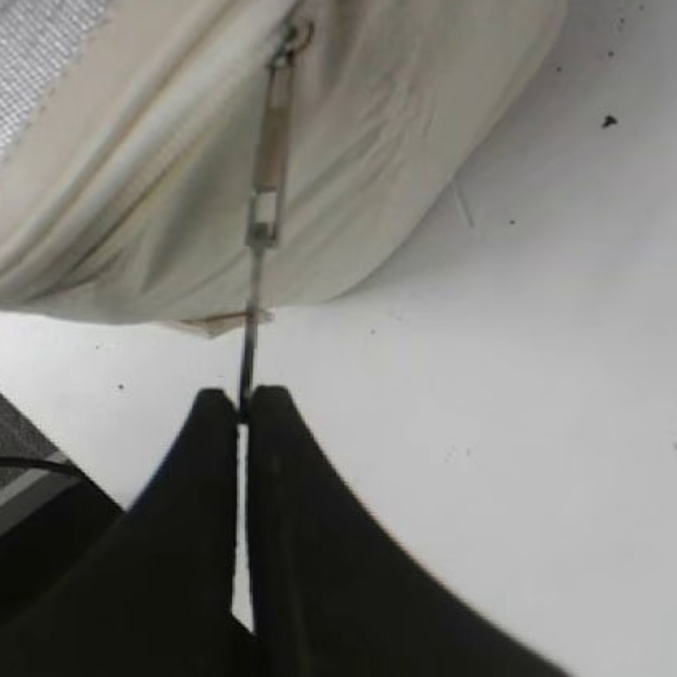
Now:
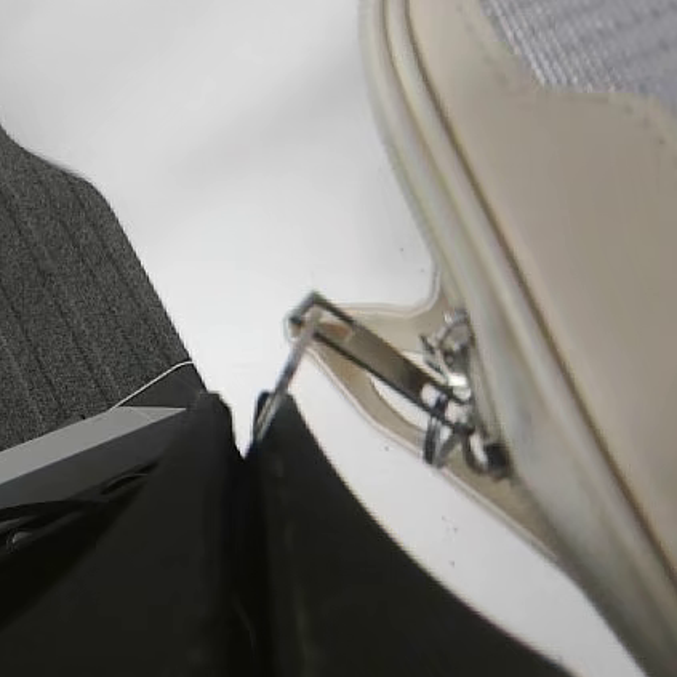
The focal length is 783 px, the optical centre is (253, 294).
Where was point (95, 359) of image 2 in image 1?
hidden
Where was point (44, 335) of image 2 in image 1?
hidden
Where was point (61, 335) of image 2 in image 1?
hidden
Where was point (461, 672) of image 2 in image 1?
on the gripper
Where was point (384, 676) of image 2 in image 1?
on the gripper
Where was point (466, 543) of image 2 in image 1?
[96, 340]
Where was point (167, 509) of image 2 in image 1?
on the gripper
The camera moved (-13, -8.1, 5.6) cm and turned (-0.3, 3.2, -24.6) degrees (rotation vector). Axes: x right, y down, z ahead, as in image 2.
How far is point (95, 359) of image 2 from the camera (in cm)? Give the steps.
Same point in image 1: hidden, so can't triangulate
Estimated depth ≈ 106.6 cm
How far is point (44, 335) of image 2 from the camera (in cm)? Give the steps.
Same point in image 1: hidden, so can't triangulate
Estimated depth ≈ 109.8 cm
